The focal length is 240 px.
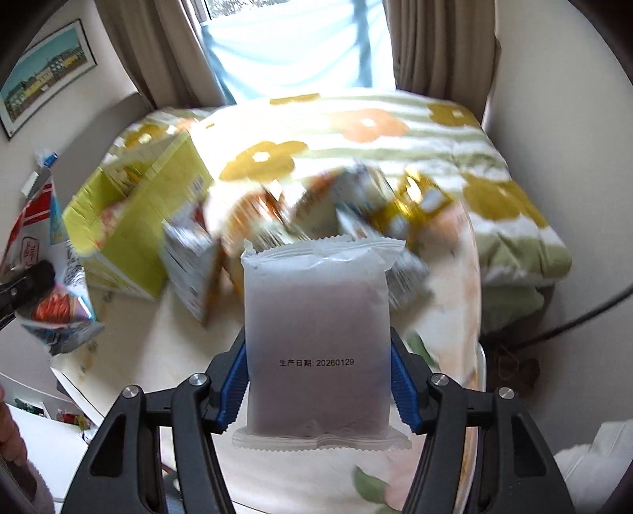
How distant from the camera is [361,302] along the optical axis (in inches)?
3.70

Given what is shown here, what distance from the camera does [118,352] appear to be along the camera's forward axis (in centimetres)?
25.6

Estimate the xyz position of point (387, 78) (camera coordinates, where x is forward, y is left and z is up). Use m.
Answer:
(0.990, -0.385, 1.055)

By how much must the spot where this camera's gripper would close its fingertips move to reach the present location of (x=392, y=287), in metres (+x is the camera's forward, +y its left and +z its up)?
(0.081, -0.066, 0.021)

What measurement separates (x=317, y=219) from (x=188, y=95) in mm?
1691

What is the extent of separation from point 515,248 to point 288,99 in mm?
1094

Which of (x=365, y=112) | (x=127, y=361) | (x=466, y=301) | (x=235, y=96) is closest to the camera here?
(x=466, y=301)

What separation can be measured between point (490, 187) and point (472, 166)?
6.21 inches

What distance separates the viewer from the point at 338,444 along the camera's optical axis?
0.275 ft

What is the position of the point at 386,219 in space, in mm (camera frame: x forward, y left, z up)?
(259, -77, 56)

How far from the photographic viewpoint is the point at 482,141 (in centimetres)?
61.2

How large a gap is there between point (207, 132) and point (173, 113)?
524 mm

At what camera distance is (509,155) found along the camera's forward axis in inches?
27.57

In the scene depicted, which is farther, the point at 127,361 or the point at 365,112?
the point at 365,112

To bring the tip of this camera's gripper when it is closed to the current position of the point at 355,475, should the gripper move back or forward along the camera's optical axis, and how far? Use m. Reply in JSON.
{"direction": "forward", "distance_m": 0.032}

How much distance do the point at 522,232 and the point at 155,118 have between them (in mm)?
1764

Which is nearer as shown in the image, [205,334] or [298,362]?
[298,362]

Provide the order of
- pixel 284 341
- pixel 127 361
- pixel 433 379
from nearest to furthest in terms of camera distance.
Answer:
pixel 433 379 → pixel 284 341 → pixel 127 361

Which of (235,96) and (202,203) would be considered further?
(235,96)

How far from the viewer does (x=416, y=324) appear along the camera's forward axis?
0.749 ft

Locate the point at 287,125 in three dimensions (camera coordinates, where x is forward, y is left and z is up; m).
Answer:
(0.817, 0.116, 0.560)

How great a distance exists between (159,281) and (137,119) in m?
1.54

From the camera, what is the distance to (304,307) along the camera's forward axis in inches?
3.78

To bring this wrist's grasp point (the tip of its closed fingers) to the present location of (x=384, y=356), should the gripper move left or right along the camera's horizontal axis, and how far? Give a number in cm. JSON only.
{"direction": "right", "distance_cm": 2.5}

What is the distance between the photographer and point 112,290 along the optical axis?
28.8cm

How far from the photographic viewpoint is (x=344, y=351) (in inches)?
3.57

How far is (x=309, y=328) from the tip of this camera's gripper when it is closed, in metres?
0.04
